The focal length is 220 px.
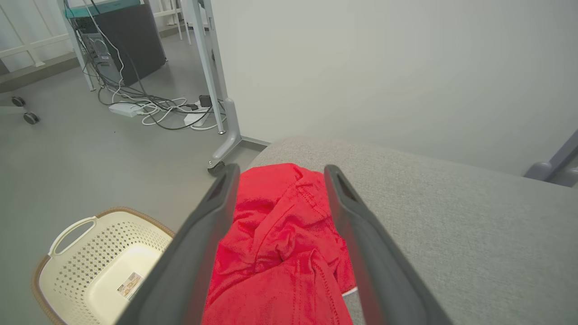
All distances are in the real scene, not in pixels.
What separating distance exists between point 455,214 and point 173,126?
128.4 centimetres

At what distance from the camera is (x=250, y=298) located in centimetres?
18.8

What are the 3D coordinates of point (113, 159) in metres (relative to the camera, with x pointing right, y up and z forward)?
(-0.831, -0.012, 1.033)

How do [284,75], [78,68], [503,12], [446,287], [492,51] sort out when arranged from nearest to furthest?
[446,287] → [503,12] → [492,51] → [284,75] → [78,68]

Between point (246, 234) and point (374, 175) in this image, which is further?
point (374, 175)

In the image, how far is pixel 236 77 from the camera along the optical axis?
77.9 cm

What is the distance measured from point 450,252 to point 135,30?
2210mm

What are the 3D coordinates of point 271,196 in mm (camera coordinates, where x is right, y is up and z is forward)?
(-18, -44, 247)

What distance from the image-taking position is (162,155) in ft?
3.38

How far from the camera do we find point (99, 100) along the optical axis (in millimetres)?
1540

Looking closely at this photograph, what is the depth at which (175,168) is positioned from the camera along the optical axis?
96.3cm

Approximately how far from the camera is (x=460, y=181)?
33.7cm

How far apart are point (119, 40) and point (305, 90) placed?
160.5cm

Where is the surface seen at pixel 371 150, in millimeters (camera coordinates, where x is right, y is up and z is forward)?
(157, 11, 411)

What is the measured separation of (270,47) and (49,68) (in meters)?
2.62

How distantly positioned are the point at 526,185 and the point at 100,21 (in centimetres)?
210.0

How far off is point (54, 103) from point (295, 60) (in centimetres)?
200.2

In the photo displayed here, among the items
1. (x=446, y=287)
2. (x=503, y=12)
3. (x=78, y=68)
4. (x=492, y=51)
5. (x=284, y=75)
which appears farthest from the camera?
(x=78, y=68)

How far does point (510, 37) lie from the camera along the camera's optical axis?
0.43 m

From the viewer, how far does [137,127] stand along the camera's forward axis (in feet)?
4.03

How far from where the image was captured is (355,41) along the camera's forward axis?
0.56 metres

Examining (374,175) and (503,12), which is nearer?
(374,175)

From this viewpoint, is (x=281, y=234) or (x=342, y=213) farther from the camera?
(x=281, y=234)
